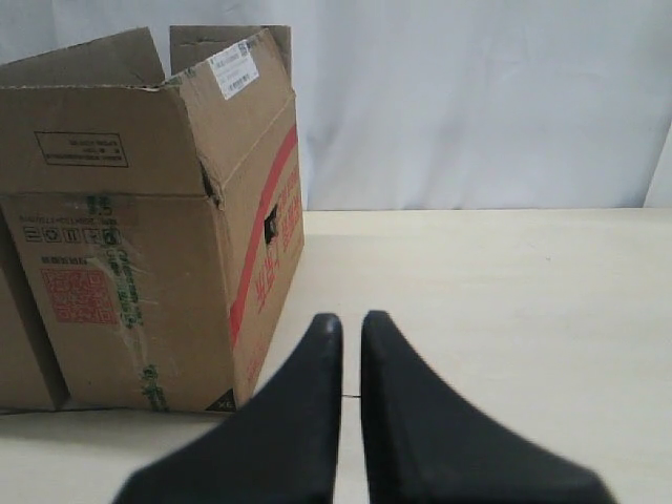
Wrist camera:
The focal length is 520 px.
Does the point at (97, 139) lie farther from the camera than the point at (370, 420)? Return a boolean.
True
What's farther from the viewpoint: the point at (486, 253) or the point at (264, 293)?
The point at (486, 253)
Next, the distance between the point at (61, 238) and the point at (264, 293). Roughly is fine.
151 mm
Which sits closer to the camera, the point at (631, 358) or the point at (61, 238), in this frame?
The point at (61, 238)
Say how far the point at (486, 253) is from the point at (631, 358). Roughly is fine.
183 mm
Estimate the camera's range to the point at (635, 336). Roughly is fine.
433 mm
